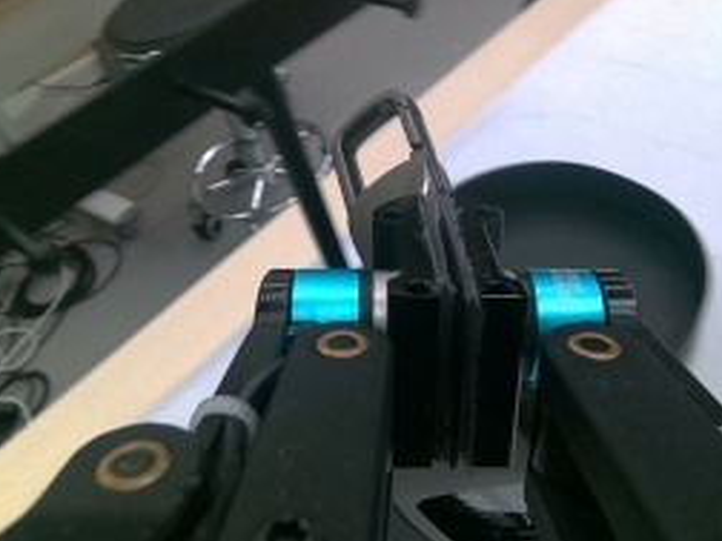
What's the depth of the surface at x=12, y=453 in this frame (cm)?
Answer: 36cm.
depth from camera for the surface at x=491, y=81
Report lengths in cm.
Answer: 48cm.
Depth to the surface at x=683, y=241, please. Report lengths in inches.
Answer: 12in.
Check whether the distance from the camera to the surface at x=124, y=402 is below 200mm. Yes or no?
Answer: No.
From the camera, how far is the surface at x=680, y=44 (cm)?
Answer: 45cm.
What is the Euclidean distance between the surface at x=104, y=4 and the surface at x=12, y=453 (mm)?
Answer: 1510mm.
